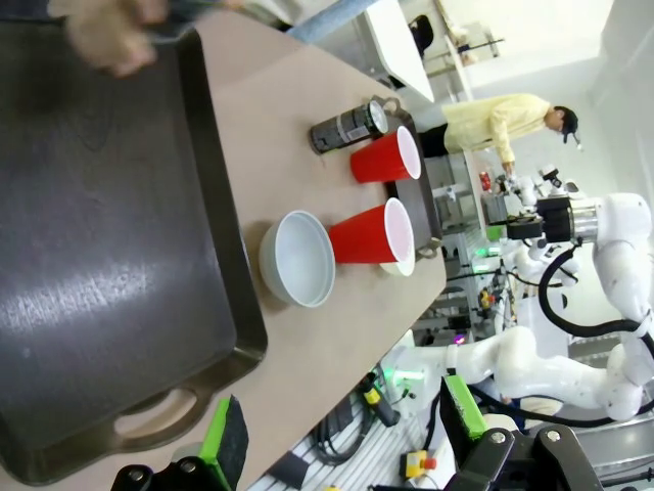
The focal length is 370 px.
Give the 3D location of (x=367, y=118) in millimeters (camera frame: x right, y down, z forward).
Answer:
(66, -185, 482)

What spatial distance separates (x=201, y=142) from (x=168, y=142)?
0.037 meters

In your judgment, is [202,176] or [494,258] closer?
[202,176]

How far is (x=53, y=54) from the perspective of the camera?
0.230 m

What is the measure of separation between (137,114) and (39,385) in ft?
0.837

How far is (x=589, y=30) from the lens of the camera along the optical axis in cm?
269.6

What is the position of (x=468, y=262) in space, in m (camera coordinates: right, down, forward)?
(0.928, 0.055, 2.179)

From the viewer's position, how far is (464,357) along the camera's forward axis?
0.907 m

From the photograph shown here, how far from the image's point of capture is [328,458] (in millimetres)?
746

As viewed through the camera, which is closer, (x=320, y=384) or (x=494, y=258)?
(x=320, y=384)

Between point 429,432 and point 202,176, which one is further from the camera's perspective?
point 429,432

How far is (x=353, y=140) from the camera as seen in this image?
512 mm

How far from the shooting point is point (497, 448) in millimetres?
83

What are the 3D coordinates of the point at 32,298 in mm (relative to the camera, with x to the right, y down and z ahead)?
(-209, 32, 212)

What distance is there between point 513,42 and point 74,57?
4.235 metres

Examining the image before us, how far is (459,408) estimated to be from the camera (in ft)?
0.344

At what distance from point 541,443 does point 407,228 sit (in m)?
0.450

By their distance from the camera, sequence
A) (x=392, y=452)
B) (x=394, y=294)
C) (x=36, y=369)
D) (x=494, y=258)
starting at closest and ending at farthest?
1. (x=36, y=369)
2. (x=394, y=294)
3. (x=392, y=452)
4. (x=494, y=258)

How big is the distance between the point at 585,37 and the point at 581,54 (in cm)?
22.5

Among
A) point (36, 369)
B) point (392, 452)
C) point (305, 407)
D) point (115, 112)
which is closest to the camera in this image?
point (36, 369)

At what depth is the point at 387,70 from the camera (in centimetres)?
92.7

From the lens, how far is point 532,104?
169.7 cm

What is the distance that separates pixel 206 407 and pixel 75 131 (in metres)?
0.266
